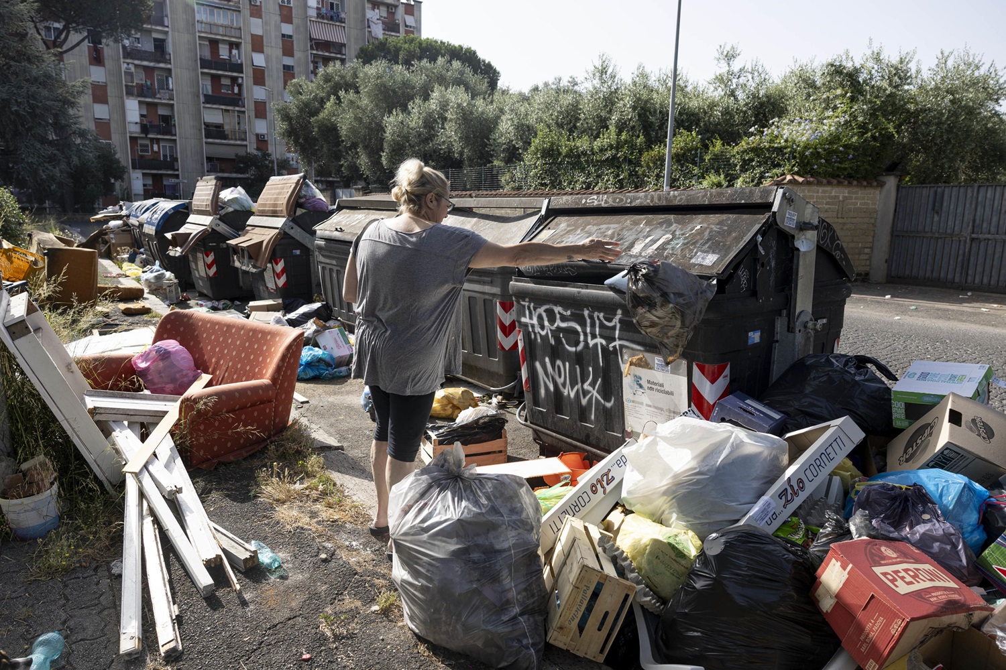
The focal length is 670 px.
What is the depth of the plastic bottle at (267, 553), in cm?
284.4
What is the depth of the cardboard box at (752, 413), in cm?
307.2
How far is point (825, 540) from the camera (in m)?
2.400
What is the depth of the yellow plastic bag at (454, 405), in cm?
500.0
